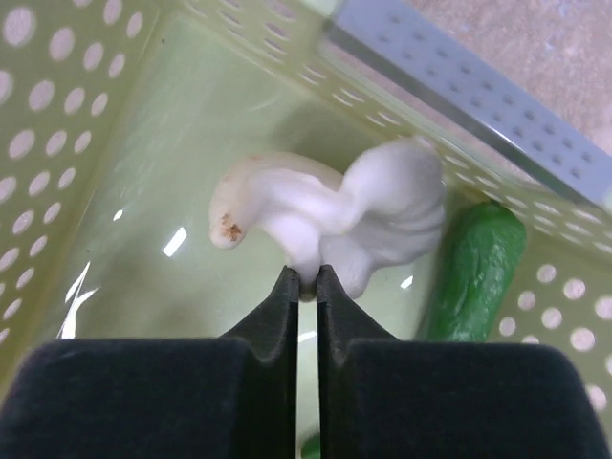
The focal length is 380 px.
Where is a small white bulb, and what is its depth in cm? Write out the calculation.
Pixel: (335, 216)
Edges: (209, 236), (444, 211)
Apparent span = sqrt((444 - 209)**2 + (236 - 211)**2) = 236 px
True span ~ 9.5 cm
Depth = focal length * true span / apparent span = 380 * 9.5 / 236 = 15.3 cm
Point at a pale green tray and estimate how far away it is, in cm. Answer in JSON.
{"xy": [58, 143], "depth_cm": 12.1}
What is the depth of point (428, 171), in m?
0.145
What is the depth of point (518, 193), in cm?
13.0
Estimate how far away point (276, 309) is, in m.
0.097
